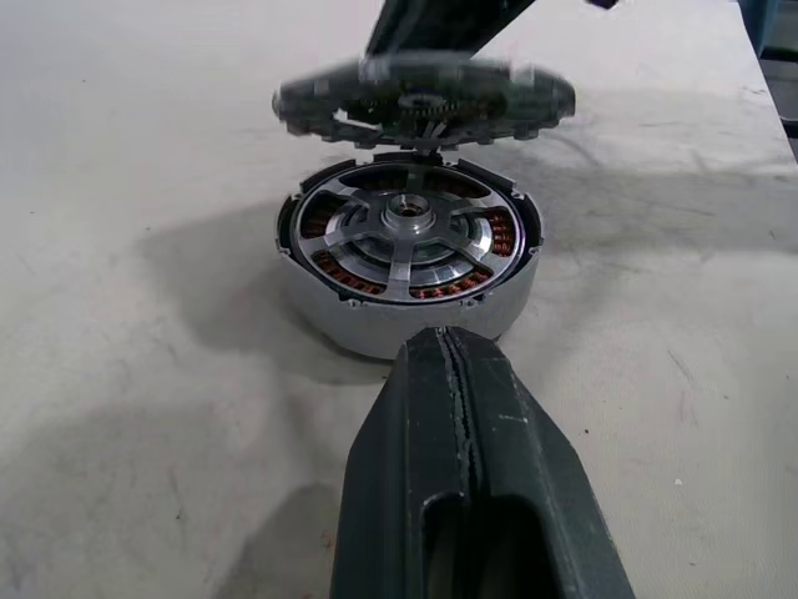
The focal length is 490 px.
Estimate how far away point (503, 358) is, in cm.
8.0
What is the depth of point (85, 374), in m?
0.161
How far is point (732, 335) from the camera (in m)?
0.172
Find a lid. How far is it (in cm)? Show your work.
Pixel: (422, 100)
Endpoints: (273, 101), (574, 101)
Apparent span = 574 - 273 = 301 px
True span: about 8.7 cm
Distance from the camera = focal length * true span / apparent span = 490 * 8.7 / 301 = 14.2 cm
